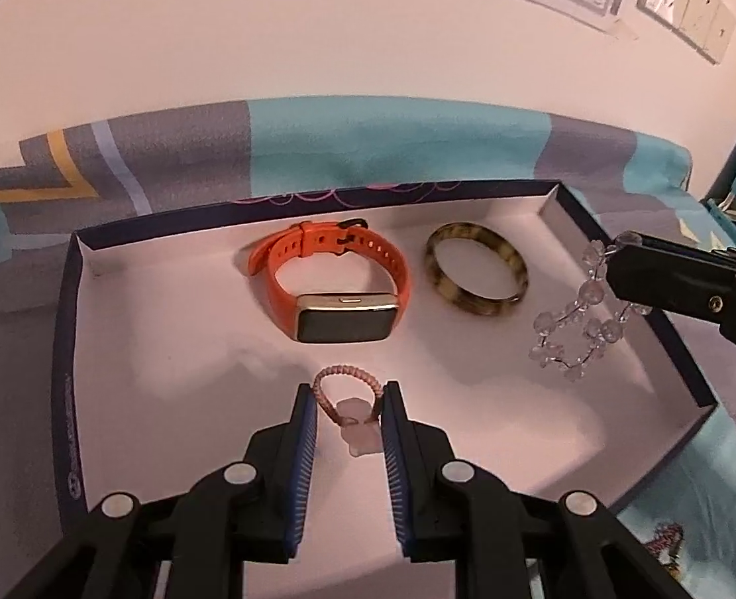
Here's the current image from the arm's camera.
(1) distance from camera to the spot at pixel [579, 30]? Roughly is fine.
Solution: The depth is 257 mm.
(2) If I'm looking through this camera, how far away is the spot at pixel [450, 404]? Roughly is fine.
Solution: That's 170 mm.
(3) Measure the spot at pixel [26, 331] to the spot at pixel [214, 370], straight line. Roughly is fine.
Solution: That's roughly 99 mm.
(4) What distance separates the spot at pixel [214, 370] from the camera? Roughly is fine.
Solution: I'd say 155 mm.
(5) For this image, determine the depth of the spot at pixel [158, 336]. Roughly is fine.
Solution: Somewhere near 157 mm.
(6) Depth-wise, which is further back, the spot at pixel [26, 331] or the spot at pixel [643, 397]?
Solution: The spot at pixel [643, 397] is the farther one.
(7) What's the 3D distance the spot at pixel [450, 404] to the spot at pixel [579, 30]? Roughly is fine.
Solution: Roughly 323 mm in a straight line.
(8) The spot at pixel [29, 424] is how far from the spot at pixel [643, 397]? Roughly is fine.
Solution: About 311 mm.
